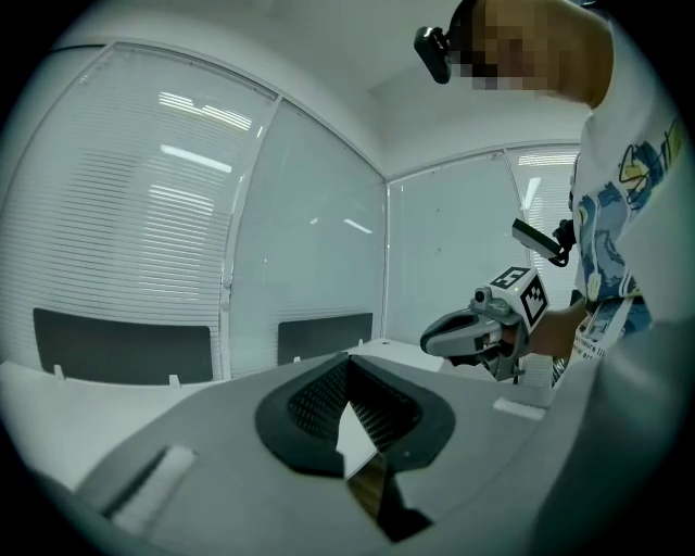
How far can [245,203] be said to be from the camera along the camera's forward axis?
0.643 meters

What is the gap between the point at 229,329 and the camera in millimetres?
588

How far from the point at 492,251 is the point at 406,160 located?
47.55 inches

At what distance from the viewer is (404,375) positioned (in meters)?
0.076

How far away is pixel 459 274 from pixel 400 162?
1.276 m

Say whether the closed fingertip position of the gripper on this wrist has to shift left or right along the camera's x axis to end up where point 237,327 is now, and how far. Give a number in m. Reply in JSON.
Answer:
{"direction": "left", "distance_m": 0.488}

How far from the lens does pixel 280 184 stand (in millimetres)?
768

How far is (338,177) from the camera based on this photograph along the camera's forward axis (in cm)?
108.1

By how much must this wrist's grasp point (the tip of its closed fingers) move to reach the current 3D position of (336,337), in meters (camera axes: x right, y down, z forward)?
(-0.084, 0.335, 0.886)

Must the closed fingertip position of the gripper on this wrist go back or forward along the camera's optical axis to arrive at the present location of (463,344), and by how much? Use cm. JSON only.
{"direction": "forward", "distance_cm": 8.2}

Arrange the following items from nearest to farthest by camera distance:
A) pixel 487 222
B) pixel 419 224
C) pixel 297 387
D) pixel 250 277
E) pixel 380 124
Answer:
pixel 297 387 → pixel 250 277 → pixel 487 222 → pixel 419 224 → pixel 380 124

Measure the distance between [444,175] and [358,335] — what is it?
153.2 centimetres

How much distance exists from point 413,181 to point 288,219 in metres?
1.259

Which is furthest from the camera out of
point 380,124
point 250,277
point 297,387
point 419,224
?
point 380,124

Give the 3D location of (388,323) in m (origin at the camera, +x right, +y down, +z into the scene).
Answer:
(0.368, 0.434, 1.447)

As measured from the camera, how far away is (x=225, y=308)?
22.61 inches

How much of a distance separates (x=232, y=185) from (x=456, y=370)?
1.743 m

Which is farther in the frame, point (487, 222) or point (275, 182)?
point (487, 222)

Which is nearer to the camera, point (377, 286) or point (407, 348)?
point (407, 348)

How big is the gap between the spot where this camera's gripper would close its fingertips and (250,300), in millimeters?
714

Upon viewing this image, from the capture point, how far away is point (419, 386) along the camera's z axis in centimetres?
6.2

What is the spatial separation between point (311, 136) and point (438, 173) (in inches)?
43.70

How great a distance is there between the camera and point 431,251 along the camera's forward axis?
4.087ft

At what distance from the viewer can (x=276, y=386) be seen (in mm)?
64

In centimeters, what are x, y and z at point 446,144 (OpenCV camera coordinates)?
(93.0, -123.6, 115.9)

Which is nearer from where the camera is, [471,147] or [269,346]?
[269,346]

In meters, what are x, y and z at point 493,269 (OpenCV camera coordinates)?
(1.019, -0.042, 0.928)
